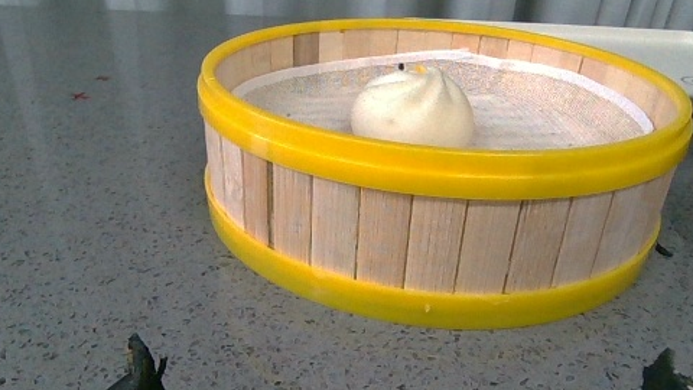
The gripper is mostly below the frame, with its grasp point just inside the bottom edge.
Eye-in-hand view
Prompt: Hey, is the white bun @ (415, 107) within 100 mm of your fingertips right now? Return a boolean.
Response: False

